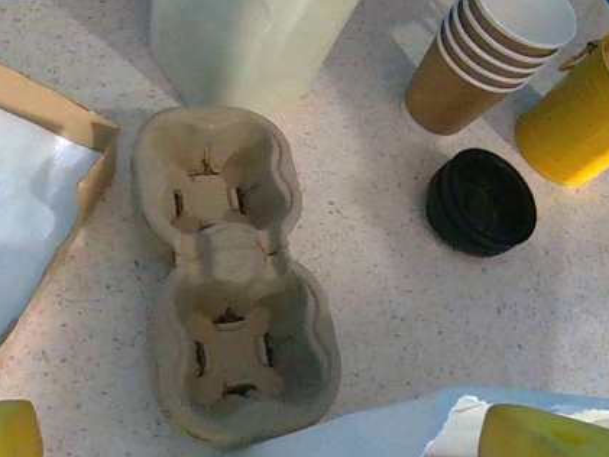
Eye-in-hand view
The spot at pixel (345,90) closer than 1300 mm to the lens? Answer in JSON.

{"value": true}

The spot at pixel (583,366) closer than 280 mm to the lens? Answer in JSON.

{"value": false}

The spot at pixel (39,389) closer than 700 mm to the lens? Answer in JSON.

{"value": true}

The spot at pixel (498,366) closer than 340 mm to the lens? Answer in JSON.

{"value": false}

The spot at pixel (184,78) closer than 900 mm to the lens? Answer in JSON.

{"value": true}

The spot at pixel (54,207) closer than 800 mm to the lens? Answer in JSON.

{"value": true}

